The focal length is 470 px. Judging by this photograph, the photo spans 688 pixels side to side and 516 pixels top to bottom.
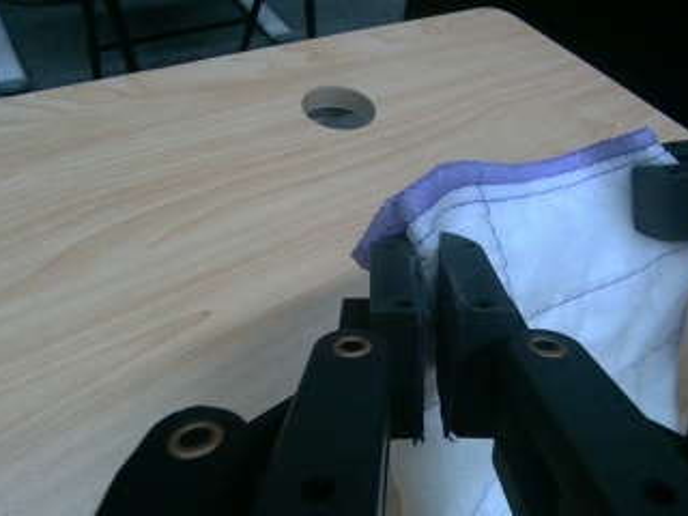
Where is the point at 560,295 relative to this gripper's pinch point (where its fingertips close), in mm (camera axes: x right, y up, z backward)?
(36, -2, -2)

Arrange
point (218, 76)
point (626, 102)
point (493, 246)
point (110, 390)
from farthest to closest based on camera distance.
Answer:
1. point (626, 102)
2. point (218, 76)
3. point (110, 390)
4. point (493, 246)

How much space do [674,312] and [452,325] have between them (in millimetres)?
120

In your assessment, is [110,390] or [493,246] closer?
[493,246]

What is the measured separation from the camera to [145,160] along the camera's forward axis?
266 millimetres

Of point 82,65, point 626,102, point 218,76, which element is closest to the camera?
point 218,76

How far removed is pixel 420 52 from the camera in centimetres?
37.9

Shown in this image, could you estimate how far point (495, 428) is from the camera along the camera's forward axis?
0.074m

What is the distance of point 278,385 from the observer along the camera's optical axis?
0.193m

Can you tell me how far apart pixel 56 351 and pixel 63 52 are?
4.786 feet

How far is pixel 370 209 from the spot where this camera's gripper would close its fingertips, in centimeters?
15.3

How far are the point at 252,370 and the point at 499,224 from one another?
0.129 m

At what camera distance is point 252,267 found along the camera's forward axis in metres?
0.228

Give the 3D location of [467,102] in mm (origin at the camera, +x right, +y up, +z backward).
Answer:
(92, 116, -341)

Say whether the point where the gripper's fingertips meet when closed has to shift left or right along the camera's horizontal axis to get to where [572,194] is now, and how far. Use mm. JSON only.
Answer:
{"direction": "right", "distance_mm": 43}

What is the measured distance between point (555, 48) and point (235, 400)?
0.414m

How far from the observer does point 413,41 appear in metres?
0.388

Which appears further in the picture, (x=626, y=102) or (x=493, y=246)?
(x=626, y=102)

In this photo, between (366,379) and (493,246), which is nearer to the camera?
(366,379)

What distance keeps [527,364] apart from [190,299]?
6.98 inches

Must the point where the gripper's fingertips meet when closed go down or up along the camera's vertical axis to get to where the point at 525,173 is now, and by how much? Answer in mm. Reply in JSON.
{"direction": "up", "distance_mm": 29}

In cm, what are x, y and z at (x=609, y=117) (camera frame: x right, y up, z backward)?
(21.0, 11.2, -35.3)

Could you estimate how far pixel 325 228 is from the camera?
24.9cm

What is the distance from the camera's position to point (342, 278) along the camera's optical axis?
0.230 m

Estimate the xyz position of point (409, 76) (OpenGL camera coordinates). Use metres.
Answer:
(0.050, 0.139, -0.354)

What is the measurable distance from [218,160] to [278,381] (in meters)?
0.140

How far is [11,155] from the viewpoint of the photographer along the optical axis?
257 mm
